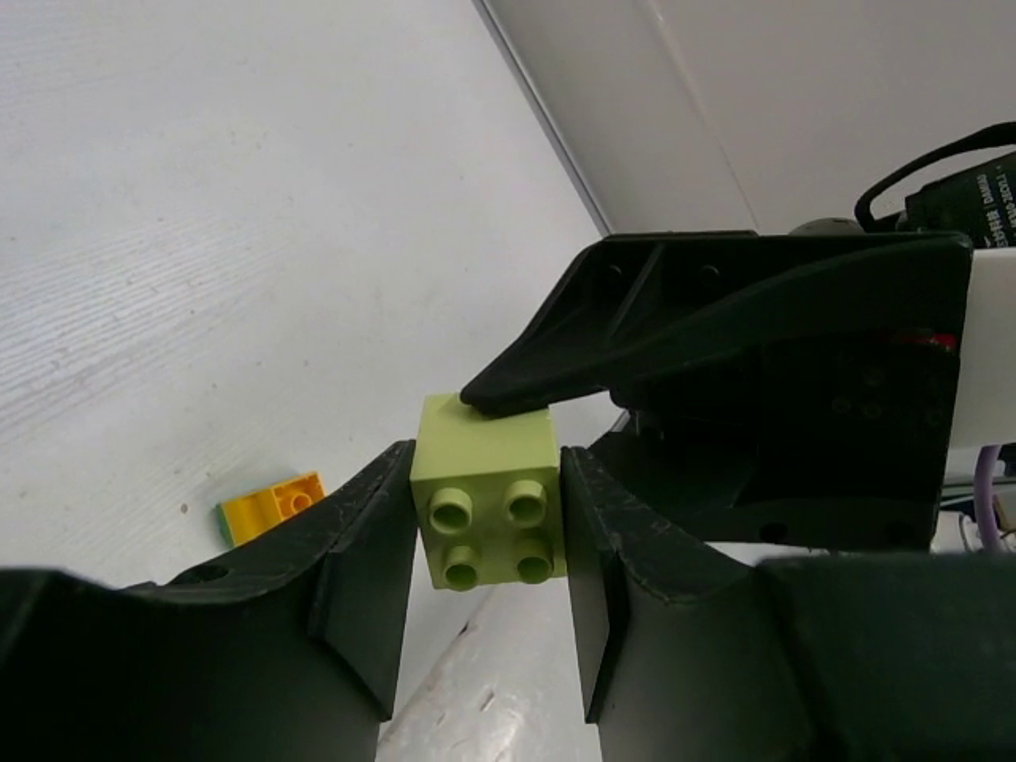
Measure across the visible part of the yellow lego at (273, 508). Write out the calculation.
Physical size ≈ 6.2 cm
Edge pixels: (224, 526), (322, 491)
Size in pixels = √((322 - 224)² + (526 - 491)²) = 104 px
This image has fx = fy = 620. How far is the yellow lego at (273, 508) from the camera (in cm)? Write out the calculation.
Depth = focal length × physical size / size in pixels = 620 × 6.2 / 104 = 37.0 cm
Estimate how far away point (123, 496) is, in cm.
35.2
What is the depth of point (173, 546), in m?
0.364
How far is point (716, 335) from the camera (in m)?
0.150
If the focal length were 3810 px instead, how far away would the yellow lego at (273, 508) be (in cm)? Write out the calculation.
Depth = focal length × physical size / size in pixels = 3810 × 6.2 / 104 = 227.1 cm
